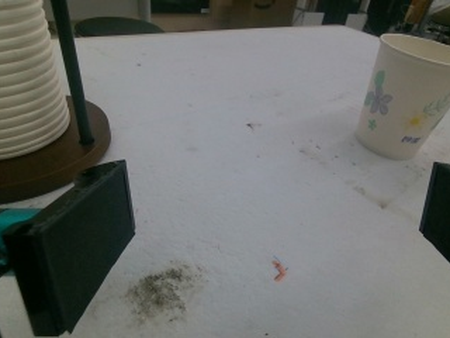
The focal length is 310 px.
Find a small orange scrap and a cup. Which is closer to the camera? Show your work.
Small orange scrap: pixel (279, 268), depth ~ 14.5 cm
Cup: pixel (415, 96), depth ~ 20.8 cm
Depths: 14.5 < 20.8
Closer to the camera: small orange scrap
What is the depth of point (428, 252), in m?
0.168
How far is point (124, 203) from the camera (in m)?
0.083
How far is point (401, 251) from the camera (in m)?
0.166
